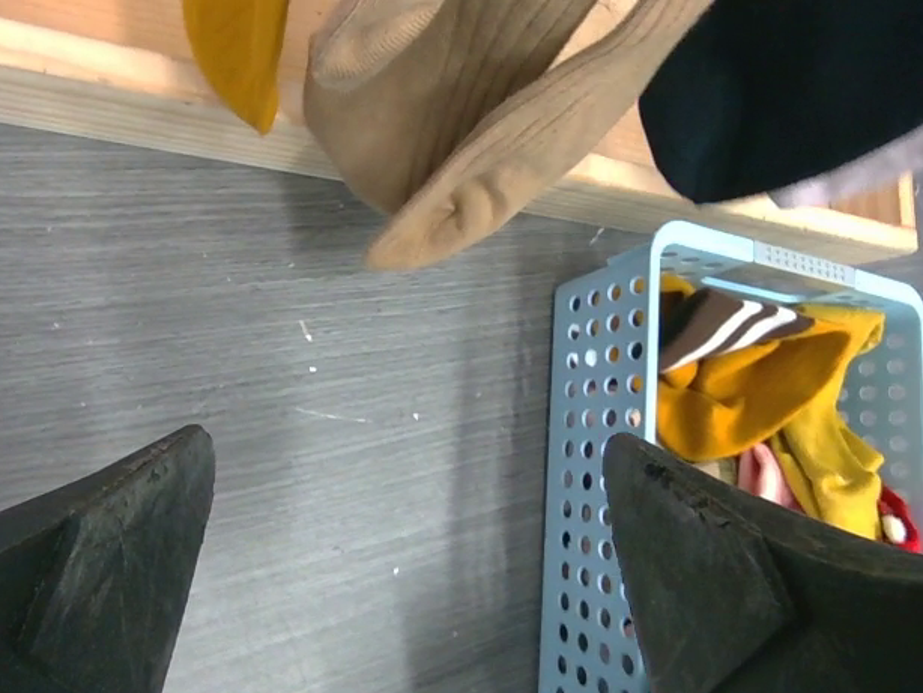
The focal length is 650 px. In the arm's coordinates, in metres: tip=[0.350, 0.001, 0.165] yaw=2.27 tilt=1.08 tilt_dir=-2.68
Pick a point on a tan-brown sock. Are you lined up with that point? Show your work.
Tan-brown sock: at (543, 128)
Going straight down, the gripper lands at: (271, 452)
Gap right in the picture: about 0.038 m
Gap up in the picture: about 0.084 m
Picture right, in the arm's axes = (cos(yaw), sin(yaw)) = (cos(2.27), sin(2.27)) = (-0.644, 0.765)
Picture up, in the arm's axes = (-sin(yaw), cos(yaw)) = (-0.765, -0.644)
Move = gap right * picture right + gap up * picture up = 0.038 * (-0.644, 0.765) + 0.084 * (-0.765, -0.644) = (-0.089, -0.025) m
Goal = tip + move = (0.350, 0.001) + (-0.089, -0.025) = (0.261, -0.024) m
Length of the move = sqrt((-0.089)^2 + (-0.025)^2) = 0.092 m
Lined up (within 0.02 m)? 0.092 >= 0.02, so no
